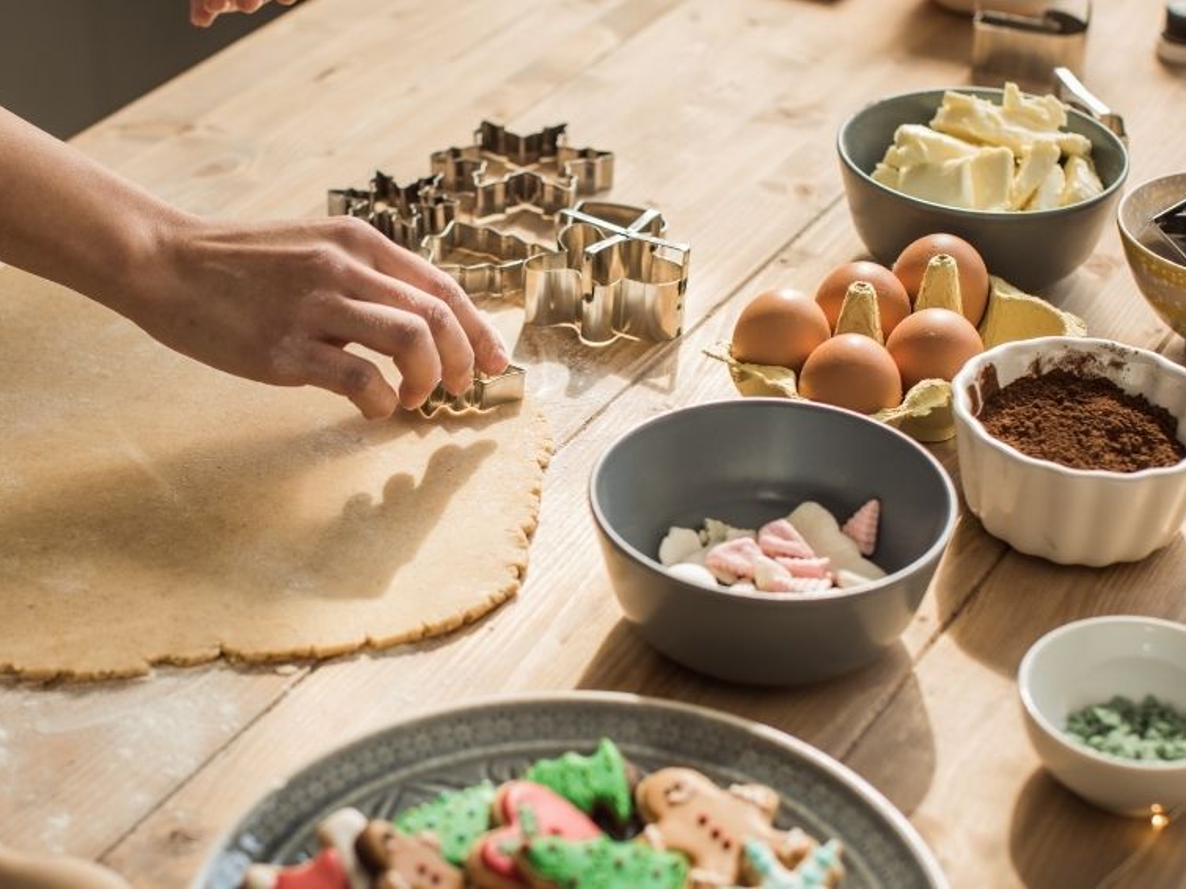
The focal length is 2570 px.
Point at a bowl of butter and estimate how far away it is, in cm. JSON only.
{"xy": [982, 176], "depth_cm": 119.4}
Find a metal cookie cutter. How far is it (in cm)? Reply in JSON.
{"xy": [520, 171], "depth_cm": 129.7}
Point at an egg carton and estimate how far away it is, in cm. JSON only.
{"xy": [926, 393], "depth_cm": 109.4}
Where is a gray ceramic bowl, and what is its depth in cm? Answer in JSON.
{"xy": [756, 493], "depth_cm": 103.9}
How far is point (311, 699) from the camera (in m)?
0.986
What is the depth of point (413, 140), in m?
1.351
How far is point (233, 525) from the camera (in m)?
1.067
